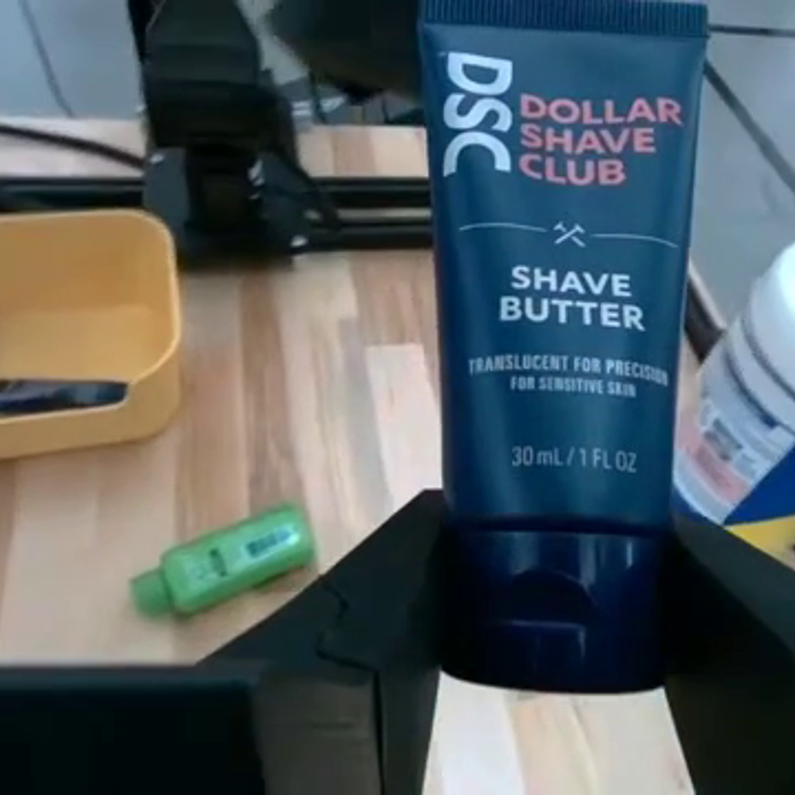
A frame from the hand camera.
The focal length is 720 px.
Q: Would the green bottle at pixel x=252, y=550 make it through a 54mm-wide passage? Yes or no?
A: Yes
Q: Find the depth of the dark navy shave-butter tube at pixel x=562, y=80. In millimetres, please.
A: 92mm
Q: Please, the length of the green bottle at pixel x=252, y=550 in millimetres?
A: 97mm
